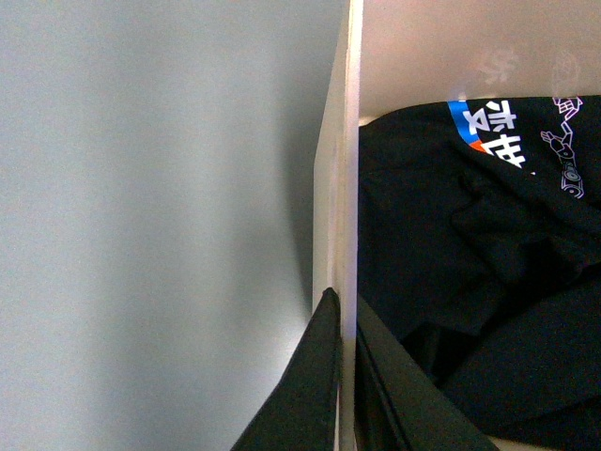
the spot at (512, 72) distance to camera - 243 mm
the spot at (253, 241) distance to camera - 350 mm
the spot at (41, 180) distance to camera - 350 mm
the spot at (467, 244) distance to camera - 278 mm
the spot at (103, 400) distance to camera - 329 mm
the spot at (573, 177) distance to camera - 278 mm
